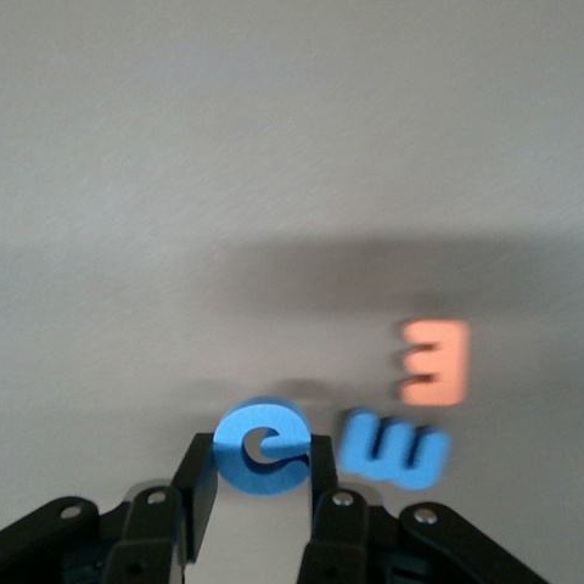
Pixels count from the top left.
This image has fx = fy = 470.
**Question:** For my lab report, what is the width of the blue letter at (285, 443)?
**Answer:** 1.2 inches

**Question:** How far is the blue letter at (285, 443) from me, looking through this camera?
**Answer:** 6.1 inches

